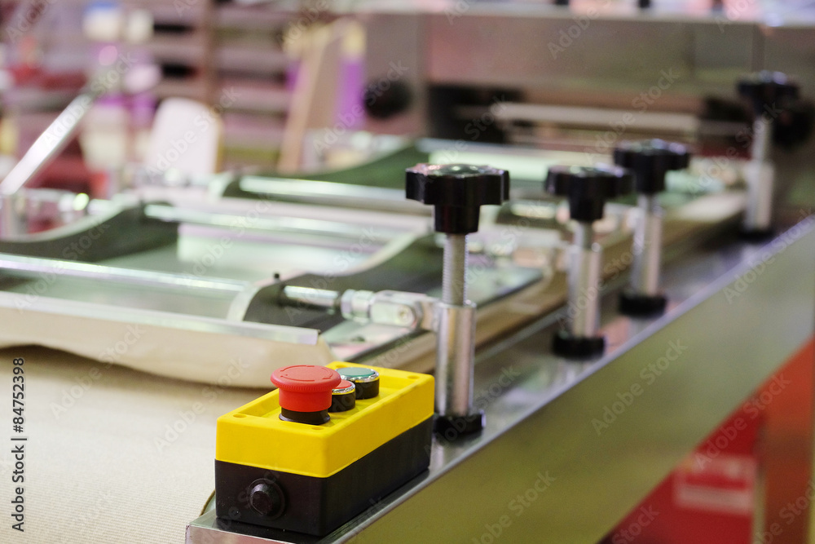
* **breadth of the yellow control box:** 3 in
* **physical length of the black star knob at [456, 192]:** 3 in
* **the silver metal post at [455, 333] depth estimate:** 39 in
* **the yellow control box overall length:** 5 in
